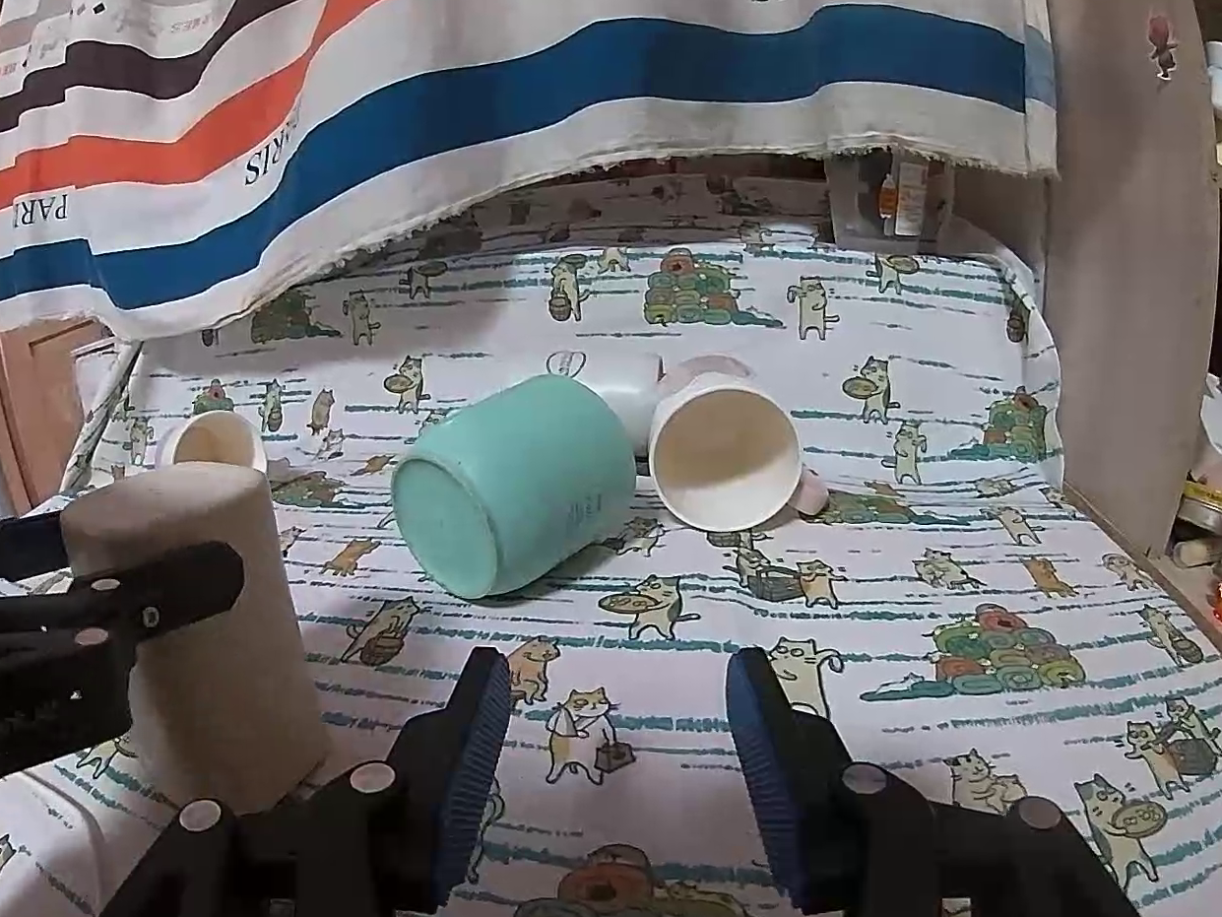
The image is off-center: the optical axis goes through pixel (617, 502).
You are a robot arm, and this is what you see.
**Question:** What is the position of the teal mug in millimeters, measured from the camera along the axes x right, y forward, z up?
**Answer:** -40, 247, 11

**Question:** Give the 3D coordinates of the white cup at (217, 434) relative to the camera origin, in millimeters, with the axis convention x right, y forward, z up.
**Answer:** -295, 371, 53

